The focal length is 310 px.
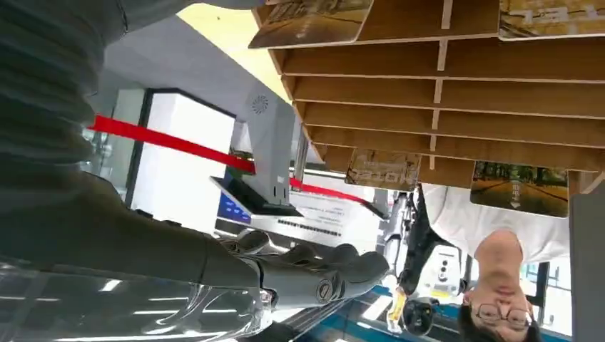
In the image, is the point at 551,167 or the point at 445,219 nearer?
the point at 551,167

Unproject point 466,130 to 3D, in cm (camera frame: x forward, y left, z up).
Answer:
(21.6, -11.5, 3.0)

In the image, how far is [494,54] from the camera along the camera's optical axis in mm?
173

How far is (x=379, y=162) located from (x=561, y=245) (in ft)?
3.15

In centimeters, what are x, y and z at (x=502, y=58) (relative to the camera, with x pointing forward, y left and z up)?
(17.1, -11.2, 6.4)

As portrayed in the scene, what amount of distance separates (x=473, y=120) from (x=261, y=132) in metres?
1.34

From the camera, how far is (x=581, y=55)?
0.15 m

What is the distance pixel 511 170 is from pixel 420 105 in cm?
8.8

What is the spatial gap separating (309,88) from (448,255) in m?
2.02

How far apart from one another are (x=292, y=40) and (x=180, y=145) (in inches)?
43.02

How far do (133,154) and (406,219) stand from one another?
8.940 ft

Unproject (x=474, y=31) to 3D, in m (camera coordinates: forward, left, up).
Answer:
(0.150, -0.084, 0.069)

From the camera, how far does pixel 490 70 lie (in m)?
0.17

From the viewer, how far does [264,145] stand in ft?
4.88

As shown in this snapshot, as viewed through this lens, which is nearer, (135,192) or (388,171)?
(388,171)

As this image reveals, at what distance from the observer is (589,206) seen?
0.801ft

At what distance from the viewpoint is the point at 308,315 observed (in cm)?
410.9

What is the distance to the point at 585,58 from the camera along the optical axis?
0.15 meters

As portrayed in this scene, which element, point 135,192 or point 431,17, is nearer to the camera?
point 431,17

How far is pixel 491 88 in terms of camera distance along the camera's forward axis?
0.19m

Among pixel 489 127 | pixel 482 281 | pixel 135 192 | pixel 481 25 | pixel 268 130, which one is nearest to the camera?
pixel 481 25

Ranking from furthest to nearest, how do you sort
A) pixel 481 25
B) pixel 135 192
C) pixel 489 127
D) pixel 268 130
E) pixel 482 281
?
pixel 135 192 → pixel 268 130 → pixel 482 281 → pixel 489 127 → pixel 481 25

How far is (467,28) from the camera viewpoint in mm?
151
